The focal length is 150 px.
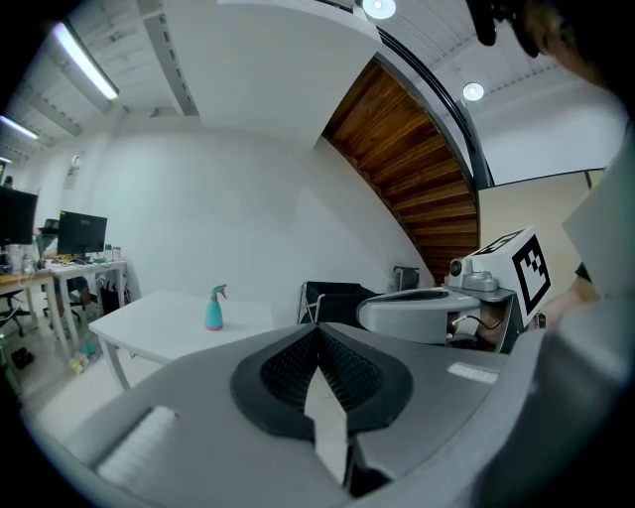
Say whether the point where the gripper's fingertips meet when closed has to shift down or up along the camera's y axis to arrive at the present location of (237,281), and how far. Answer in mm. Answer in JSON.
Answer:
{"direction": "down", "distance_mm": 281}

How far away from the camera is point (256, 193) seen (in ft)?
5.078

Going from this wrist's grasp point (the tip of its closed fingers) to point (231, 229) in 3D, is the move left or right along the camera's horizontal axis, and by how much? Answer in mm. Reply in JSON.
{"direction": "left", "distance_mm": 932}

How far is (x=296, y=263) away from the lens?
1722 millimetres

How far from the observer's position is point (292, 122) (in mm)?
1324

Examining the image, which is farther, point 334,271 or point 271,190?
point 334,271

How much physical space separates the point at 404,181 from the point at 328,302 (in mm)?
1739

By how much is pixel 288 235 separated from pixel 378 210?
139.4 cm

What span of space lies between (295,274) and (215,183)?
138.3cm

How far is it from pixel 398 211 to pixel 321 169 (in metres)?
1.369

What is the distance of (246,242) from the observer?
5.028 feet

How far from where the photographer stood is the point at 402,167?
149.0cm

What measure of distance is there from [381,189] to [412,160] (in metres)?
0.763

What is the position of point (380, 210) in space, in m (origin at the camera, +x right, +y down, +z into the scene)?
(0.957, -0.611, 2.133)

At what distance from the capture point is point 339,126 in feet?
5.140

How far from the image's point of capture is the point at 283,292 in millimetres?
1678

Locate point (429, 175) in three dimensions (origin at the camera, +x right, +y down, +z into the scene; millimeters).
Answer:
(1231, -838, 1320)

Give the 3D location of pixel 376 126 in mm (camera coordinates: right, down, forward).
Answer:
(647, -1368, 1297)

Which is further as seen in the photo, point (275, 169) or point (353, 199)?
point (353, 199)

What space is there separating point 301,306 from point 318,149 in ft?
6.660

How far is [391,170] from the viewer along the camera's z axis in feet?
5.316

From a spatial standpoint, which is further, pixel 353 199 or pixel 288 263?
pixel 353 199

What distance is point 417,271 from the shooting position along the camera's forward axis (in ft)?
7.316

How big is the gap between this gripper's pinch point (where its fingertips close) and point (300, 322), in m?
1.847

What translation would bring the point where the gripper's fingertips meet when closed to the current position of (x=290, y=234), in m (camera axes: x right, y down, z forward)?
(-0.321, -0.241, 1.582)
